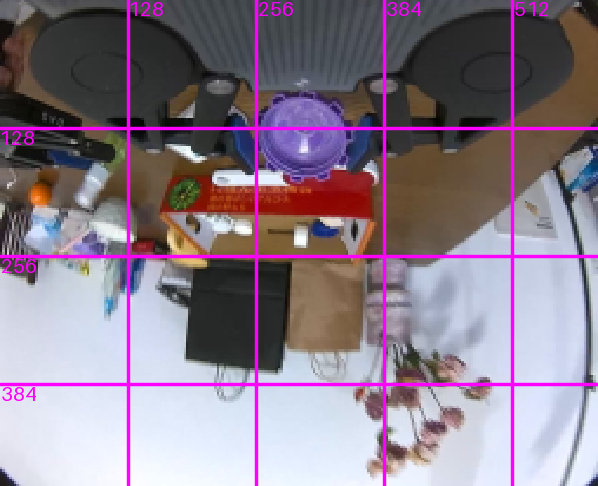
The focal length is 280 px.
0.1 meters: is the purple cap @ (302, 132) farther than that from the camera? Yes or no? Yes.
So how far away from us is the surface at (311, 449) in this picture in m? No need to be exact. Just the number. 0.64
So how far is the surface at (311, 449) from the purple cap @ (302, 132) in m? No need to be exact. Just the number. 0.84
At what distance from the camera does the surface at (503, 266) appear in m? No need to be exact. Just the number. 0.85
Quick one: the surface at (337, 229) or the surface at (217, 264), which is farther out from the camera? surface at (217, 264)
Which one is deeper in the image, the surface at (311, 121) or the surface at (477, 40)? surface at (311, 121)
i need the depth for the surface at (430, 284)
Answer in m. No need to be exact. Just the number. 0.83
